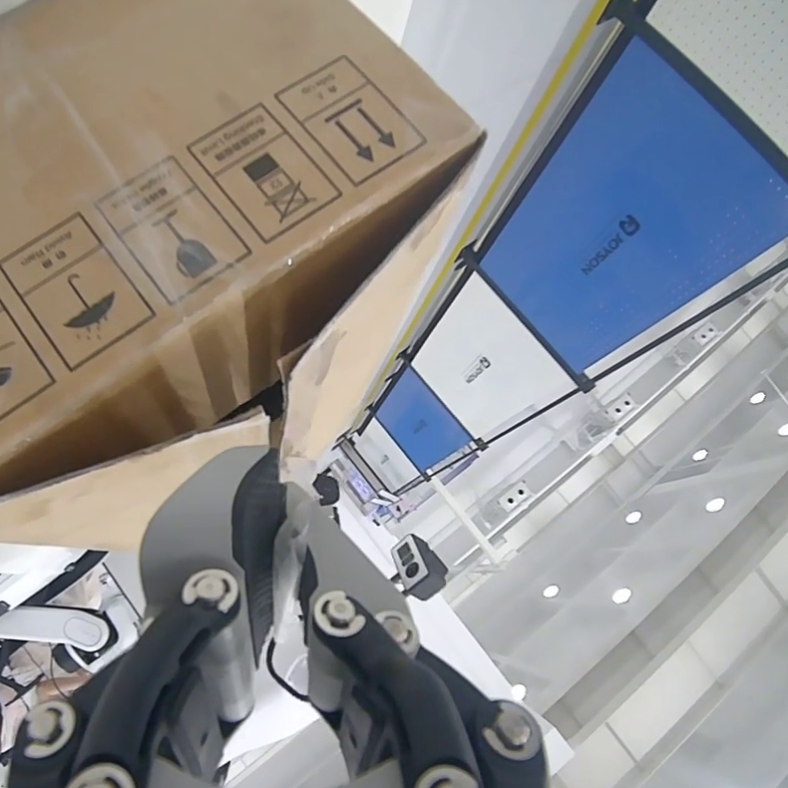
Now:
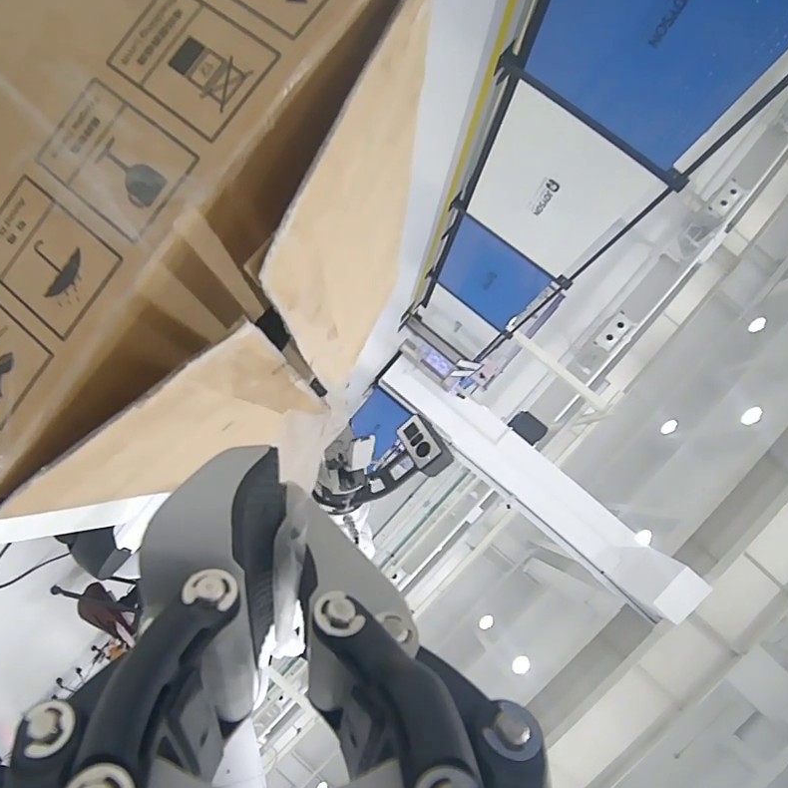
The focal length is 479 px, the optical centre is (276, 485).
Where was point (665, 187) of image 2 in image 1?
[575, 386]
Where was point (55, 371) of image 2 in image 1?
[51, 398]
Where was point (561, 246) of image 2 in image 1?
[483, 414]
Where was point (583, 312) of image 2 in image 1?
[491, 474]
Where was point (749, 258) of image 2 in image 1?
[633, 460]
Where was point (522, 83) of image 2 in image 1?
[475, 274]
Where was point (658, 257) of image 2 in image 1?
[559, 443]
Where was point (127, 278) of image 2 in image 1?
[154, 333]
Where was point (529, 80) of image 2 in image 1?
[481, 273]
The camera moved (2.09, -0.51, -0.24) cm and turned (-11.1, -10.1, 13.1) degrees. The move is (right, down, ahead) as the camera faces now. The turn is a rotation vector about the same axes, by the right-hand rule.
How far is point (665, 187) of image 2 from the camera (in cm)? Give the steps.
In image 1: (575, 386)
Lens distortion: too large to triangulate
Depth ≈ 221.8 cm
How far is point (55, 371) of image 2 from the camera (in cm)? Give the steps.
In image 1: (51, 398)
Lens distortion: small
Without the rotation = (51, 398) rotated by (11.1, 10.1, -13.1) degrees = (116, 352)
Shift in x = 116 - 55 = 61 px
Pixels from centre = 116 - 276 = -160 px
Depth = (focal length * move right - pixels from centre * move ahead) / shift = (479 * 2.09 - (-160) * (-0.24)) / 61 = (1001.11 - 38.4) / 61 = 962.71 / 61 = 15.8 cm
